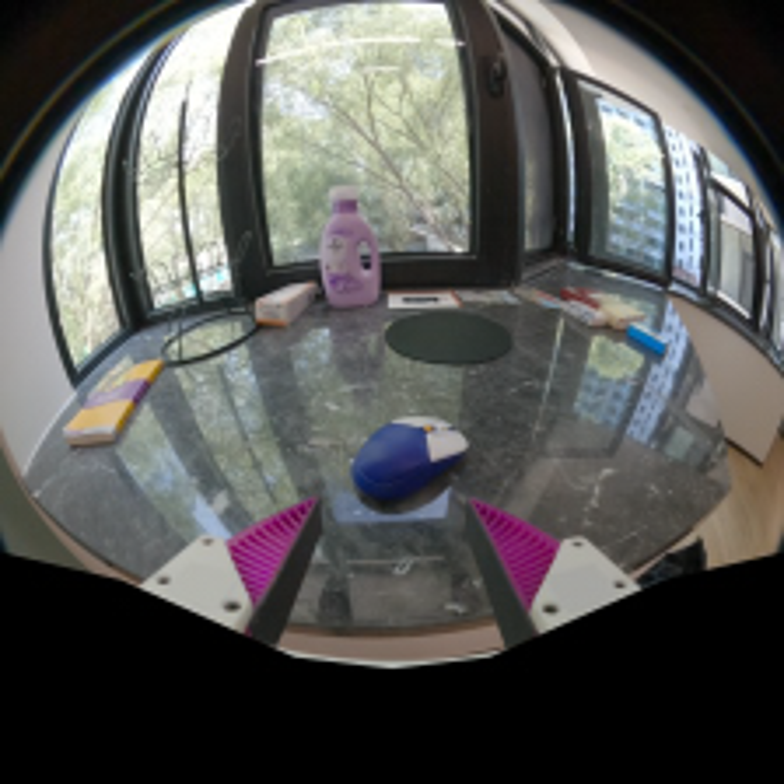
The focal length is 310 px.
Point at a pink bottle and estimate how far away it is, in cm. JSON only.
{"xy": [348, 285], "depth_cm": 62.3}
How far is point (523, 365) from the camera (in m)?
0.418
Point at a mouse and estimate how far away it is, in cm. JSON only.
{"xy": [400, 456], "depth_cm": 23.9}
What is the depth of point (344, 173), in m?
0.610
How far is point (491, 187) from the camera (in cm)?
58.8
